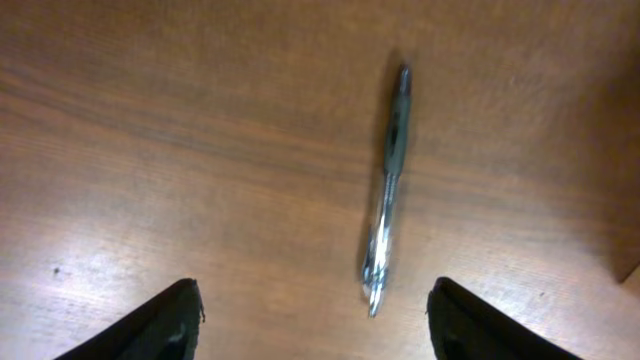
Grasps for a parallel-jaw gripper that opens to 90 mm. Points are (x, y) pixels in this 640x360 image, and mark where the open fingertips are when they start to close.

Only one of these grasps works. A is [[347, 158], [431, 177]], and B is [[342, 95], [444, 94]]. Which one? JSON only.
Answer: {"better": "A", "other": "slips"}

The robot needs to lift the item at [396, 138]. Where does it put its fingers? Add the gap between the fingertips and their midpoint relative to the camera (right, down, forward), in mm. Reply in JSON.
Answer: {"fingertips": [[338, 172], [439, 176]], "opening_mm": 55, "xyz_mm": [37, -4, 176]}

